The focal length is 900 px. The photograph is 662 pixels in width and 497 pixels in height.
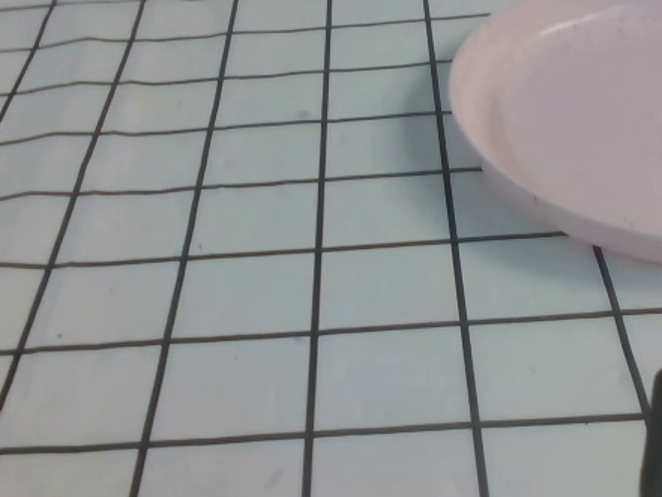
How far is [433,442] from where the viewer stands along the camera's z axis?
0.848 ft

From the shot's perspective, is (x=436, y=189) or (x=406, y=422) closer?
(x=406, y=422)

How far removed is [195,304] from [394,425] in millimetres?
87

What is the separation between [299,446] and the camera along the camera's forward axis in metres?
0.26

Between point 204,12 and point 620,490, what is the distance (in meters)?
0.32

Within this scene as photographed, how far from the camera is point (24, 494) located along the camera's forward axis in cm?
26.4

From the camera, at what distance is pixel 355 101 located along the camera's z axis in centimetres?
39.1

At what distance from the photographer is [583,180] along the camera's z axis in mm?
330

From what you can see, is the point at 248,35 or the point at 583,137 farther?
the point at 248,35

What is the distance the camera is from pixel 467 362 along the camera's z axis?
0.28m

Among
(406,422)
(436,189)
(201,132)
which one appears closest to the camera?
(406,422)

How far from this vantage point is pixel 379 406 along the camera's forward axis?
27.0cm

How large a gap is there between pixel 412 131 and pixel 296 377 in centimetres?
13.1

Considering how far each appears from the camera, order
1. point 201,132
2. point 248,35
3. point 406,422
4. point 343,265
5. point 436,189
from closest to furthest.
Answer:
point 406,422, point 343,265, point 436,189, point 201,132, point 248,35

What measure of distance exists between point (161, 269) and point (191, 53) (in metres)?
0.15

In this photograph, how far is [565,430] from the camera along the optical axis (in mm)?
255

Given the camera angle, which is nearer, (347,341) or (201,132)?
(347,341)

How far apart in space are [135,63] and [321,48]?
89mm

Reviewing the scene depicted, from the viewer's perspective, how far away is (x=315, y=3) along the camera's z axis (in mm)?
458

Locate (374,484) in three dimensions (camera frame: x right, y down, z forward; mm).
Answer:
(12, 65, 251)

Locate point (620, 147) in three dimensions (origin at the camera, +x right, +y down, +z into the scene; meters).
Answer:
(0.110, -0.038, 0.341)

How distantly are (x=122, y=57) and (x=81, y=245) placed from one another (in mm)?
134

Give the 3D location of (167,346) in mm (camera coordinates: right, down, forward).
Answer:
(-53, 32, 299)
